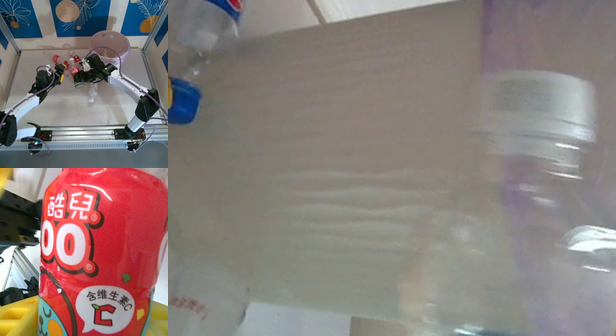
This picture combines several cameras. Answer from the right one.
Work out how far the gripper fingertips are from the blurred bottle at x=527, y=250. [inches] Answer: Around 8 in, I'd say.
